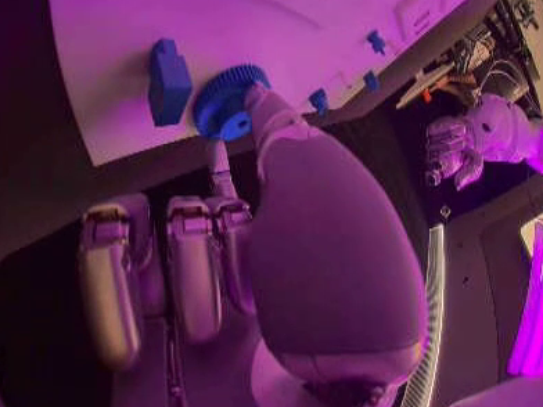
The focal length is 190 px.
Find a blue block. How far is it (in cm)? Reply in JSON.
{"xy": [171, 87], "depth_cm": 6.2}
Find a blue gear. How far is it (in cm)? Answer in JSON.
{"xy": [219, 112], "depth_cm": 11.8}
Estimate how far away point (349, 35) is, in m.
0.14
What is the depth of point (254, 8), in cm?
7.8
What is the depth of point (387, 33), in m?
0.16
